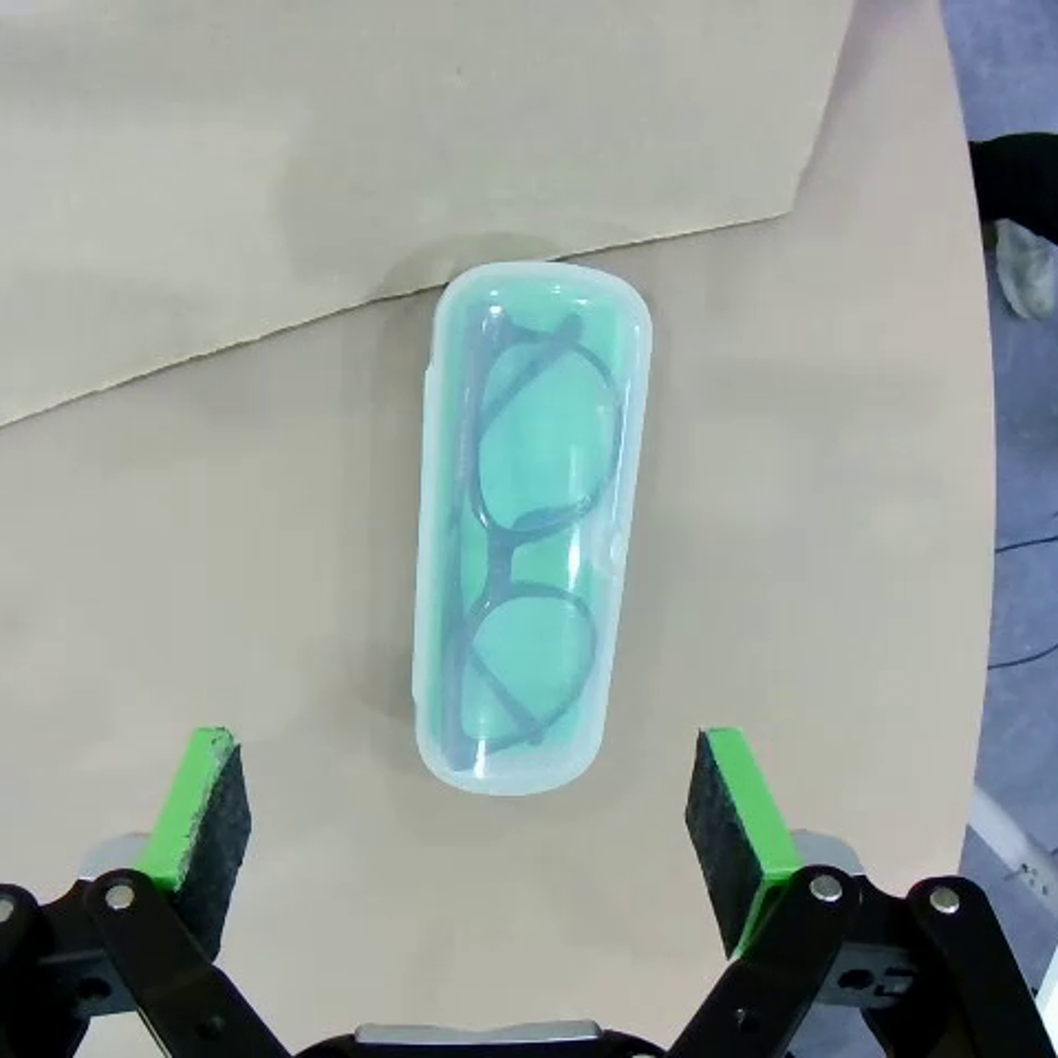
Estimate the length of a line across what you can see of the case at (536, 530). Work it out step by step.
True size: about 6.1 cm
Edges: (420, 519), (626, 539)
Size in the image = sqrt((626 - 420)^2 + (539 - 519)^2) = 207 px
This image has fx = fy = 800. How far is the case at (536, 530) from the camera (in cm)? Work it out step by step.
Distance = focal length * true size / size in the image = 800 * 6.1 / 207 = 23.6 cm
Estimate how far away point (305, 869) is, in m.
0.28
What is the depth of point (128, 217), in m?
0.16
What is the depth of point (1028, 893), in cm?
172.1
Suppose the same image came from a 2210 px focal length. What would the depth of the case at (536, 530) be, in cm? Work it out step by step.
Distance = focal length * true size / size in the image = 2210 * 6.1 / 207 = 65.1 cm
